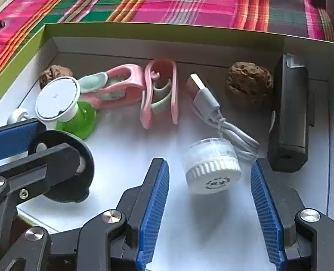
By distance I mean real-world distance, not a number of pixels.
1. What is the direct line distance between point (192, 114) and point (325, 218)?
4.3 in
2. What is the direct line distance between point (86, 19) and point (300, 106)?
9.3 in
3. What is the direct line distance between point (33, 11) and point (273, 134)?
13.9 in
4. depth from camera for point (300, 106)
4.9 in
